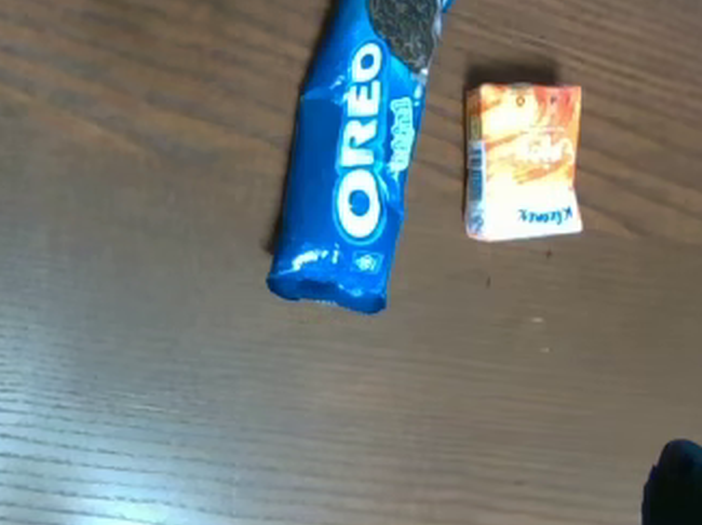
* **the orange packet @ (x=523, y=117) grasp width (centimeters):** 5.1
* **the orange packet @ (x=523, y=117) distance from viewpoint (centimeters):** 33.0
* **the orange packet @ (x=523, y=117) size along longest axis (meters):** 0.072
